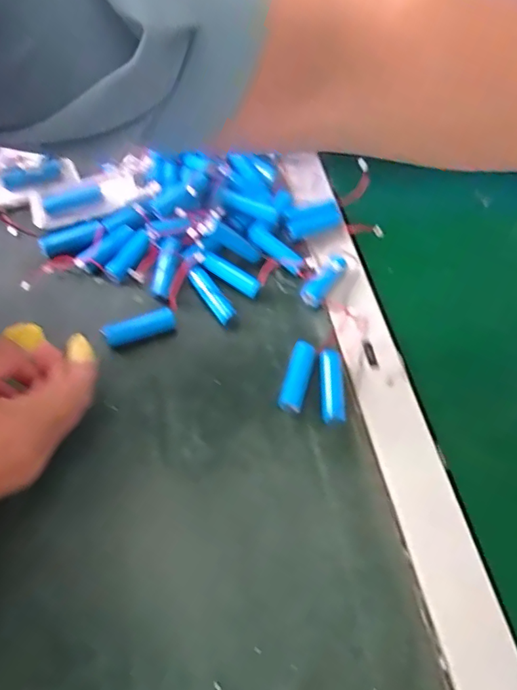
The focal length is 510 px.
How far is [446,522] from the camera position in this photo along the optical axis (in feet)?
1.031

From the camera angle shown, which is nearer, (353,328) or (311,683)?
(311,683)

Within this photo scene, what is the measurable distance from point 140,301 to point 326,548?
22.4cm

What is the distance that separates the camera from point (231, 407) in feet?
1.148

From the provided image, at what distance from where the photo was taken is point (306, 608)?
0.283 metres

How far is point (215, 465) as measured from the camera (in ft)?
1.077

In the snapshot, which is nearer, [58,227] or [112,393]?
[112,393]

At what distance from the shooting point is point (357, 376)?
37.2 centimetres

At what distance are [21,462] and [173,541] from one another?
0.097 meters

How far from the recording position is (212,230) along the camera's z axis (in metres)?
0.394

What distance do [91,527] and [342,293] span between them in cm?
25.0

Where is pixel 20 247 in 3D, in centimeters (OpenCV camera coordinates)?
(-19.4, -7.9, 41.4)

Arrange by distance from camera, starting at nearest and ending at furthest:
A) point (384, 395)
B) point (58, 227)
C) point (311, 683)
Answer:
1. point (311, 683)
2. point (384, 395)
3. point (58, 227)

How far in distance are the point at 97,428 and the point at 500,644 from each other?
0.877 ft

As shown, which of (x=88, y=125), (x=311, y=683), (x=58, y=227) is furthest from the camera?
(x=58, y=227)

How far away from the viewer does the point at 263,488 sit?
1.054 ft

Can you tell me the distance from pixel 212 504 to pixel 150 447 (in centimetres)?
5.5

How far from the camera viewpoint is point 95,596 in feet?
0.900

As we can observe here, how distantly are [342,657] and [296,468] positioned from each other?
10.7 centimetres

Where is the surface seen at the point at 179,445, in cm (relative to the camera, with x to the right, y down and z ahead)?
(-5.2, 6.6, 33.2)

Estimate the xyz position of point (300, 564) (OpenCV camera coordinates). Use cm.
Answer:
(2.5, 12.8, 29.6)

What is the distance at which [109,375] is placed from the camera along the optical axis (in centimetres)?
35.5

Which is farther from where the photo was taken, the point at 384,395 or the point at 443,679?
the point at 384,395
